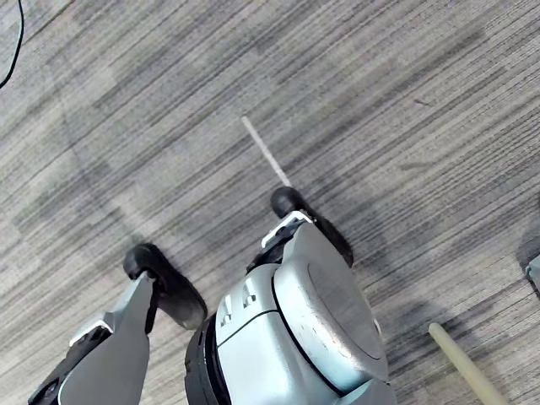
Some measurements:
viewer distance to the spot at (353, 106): 541 millimetres
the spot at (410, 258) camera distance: 579 millimetres
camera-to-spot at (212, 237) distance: 593 millimetres
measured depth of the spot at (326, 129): 550 millimetres
